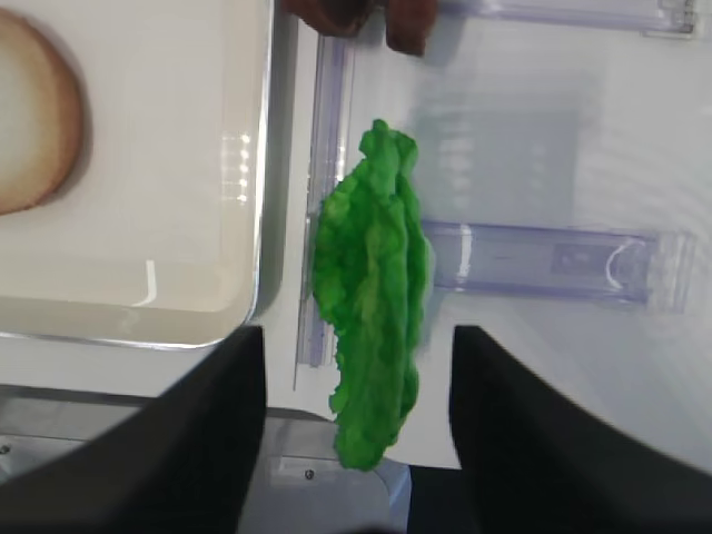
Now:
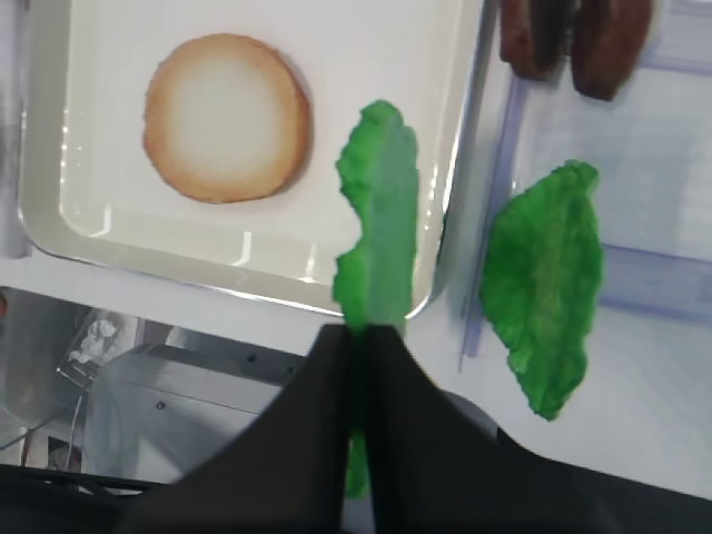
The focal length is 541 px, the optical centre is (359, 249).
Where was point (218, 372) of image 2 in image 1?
[72, 402]
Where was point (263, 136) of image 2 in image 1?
[12, 126]
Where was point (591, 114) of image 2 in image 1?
[418, 74]
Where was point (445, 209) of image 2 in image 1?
[261, 201]
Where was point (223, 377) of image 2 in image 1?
[78, 408]
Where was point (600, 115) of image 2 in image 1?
[428, 74]
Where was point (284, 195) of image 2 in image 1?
[60, 201]
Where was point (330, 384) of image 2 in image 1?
on the gripper
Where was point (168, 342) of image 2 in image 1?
hidden
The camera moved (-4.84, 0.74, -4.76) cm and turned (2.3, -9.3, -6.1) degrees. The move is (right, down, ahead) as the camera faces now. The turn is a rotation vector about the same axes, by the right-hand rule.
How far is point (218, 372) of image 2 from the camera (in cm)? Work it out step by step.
Same point in image 1: (72, 402)
Lens distortion: small
Without the rotation = (72, 402) rotated by (-2.3, 9.3, 6.1) degrees = (160, 389)
Disparity in x = 160 - 218 = -58 px
Pixels from centre = 160 - 359 = -199 px
Depth = (focal length * move right - pixels from centre * move ahead) / disparity = (541 * (-4.84) - (-199) * (-4.76)) / (-58) = (-2618.44 - 947.24) / (-58) = -3565.68 / (-58) = 61.5 cm
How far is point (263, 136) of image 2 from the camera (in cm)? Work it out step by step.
Same point in image 1: (12, 126)
Lens distortion: small
Without the rotation = (12, 126) rotated by (-2.3, 9.3, 6.1) degrees = (140, 129)
Disparity in x = 140 - 263 = -123 px
Pixels from centre = 140 - 359 = -219 px
Depth = (focal length * move right - pixels from centre * move ahead) / disparity = (541 * (-4.84) - (-219) * (-4.76)) / (-123) = (-2618.44 - 1042.44) / (-123) = -3660.88 / (-123) = 29.8 cm
